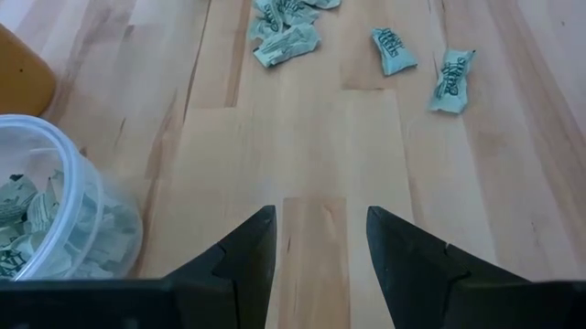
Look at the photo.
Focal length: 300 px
1. If a scanner swept across the photo starting from its right edge, which would it reach first, the stray sachet at (397, 58) or the translucent bin cup?
the stray sachet
2. Sorting items by how far they are from the camera, farthest first, does the stray sachet at (397, 58) come after the translucent bin cup?
no
3. If I tell the robot to shift its gripper rightward in the camera frame, will that help it reach the translucent bin cup?
no
